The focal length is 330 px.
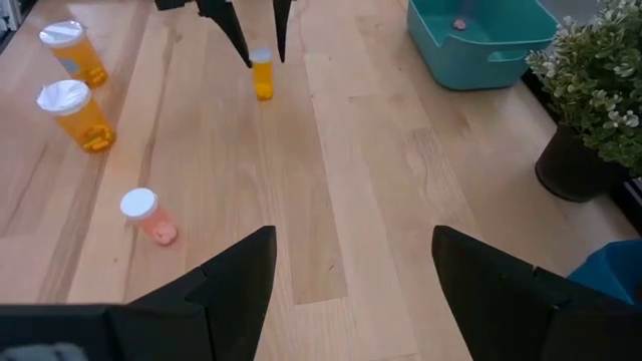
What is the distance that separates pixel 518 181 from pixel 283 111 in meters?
0.28

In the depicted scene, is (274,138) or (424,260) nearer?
(424,260)

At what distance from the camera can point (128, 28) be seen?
1.628 ft

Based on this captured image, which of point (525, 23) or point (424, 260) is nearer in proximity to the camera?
point (424, 260)

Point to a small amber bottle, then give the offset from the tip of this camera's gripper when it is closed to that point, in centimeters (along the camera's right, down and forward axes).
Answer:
(262, 74), offset (-8.3, -14.6, 27.7)

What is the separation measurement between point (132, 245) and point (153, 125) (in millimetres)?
153

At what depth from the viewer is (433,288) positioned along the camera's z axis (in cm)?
28.5

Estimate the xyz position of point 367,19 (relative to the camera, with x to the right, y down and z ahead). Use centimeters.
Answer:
(7.3, -26.6, 53.0)

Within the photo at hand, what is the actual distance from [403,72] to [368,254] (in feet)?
0.91

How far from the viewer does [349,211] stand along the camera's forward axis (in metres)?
0.33

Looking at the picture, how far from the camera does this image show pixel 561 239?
1.034 ft

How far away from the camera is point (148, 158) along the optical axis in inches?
13.97

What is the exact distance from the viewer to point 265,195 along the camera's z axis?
0.33 meters

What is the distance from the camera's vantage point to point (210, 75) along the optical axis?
17.28 inches

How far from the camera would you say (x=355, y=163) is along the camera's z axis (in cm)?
36.1

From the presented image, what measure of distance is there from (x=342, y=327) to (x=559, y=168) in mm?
264

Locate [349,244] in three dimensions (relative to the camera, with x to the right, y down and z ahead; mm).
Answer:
(25, 59, 306)

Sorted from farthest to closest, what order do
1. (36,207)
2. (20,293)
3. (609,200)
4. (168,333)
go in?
(609,200), (36,207), (20,293), (168,333)
